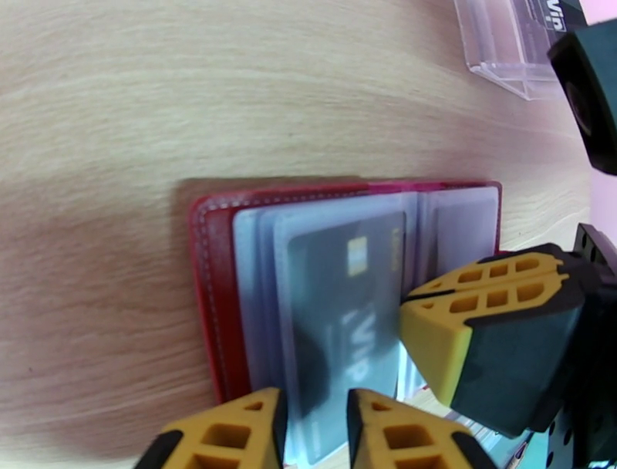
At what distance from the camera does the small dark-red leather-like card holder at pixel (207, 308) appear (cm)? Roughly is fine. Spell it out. Eight centimetres
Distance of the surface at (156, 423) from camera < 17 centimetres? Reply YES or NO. YES
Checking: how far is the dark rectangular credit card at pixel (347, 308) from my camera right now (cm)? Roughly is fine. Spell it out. Ten centimetres
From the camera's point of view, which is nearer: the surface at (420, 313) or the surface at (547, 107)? The surface at (420, 313)
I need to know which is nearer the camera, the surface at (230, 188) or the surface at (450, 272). The surface at (230, 188)
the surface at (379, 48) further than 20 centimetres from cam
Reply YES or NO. NO
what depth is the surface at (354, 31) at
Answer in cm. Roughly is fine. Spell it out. Ten centimetres
